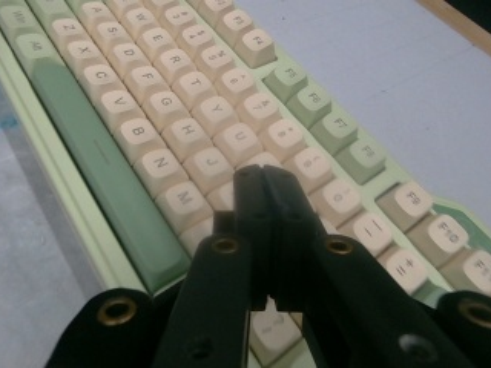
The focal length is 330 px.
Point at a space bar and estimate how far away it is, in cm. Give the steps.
Pixel: (158, 256)
Endpoints: (87, 182), (124, 159)
Size in the image = √((124 − 87)² + (182 − 159)²) = 44 px
True size ≈ 1.7 cm
Depth = focal length × true size / size in the image = 330 × 1.7 / 44 = 12.8 cm
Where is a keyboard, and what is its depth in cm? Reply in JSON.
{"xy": [161, 95], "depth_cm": 15.6}
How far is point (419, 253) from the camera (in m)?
0.139
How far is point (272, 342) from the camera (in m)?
0.109
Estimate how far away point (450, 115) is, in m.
0.248
